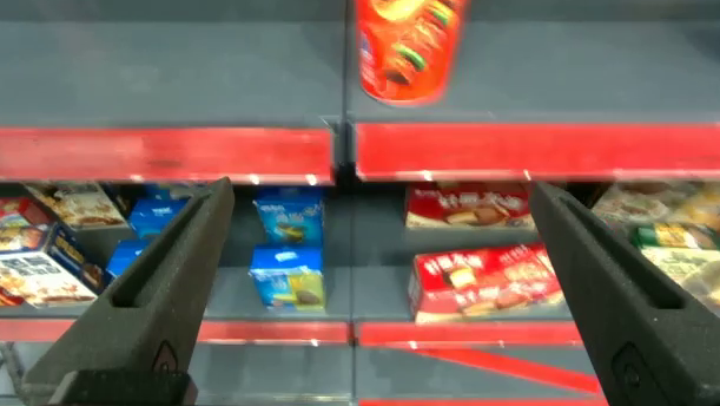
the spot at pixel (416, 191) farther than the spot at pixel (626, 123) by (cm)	33.6
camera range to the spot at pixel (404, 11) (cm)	23.3
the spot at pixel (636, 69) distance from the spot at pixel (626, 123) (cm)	6.9
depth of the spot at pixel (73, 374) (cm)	6.0
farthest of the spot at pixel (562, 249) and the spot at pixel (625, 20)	spot at pixel (625, 20)
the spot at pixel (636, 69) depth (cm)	30.7
